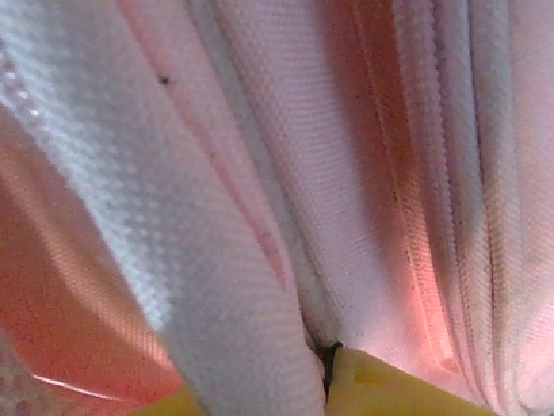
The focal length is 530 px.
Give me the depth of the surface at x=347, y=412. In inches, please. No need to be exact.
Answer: 3 in.
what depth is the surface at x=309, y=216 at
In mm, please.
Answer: 85 mm.
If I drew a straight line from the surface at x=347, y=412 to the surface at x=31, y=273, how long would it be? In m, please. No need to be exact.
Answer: 0.05 m.
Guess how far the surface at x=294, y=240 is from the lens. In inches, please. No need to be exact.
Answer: 3 in.
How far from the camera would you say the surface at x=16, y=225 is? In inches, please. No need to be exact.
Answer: 3 in.
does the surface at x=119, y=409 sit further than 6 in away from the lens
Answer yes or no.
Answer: No.
